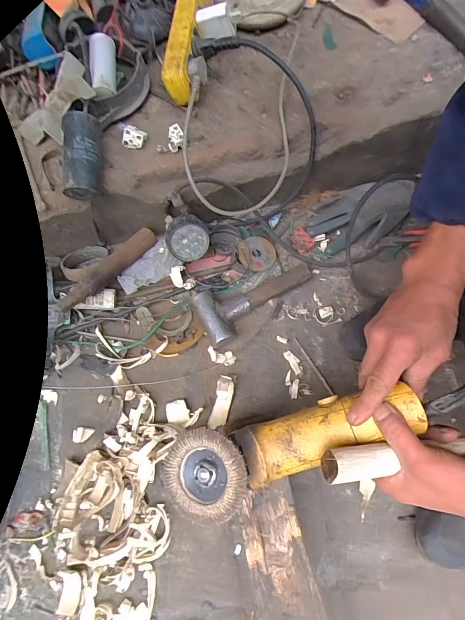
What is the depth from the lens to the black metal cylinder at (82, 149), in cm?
47.7
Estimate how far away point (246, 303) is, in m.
0.56
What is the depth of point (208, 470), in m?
0.38
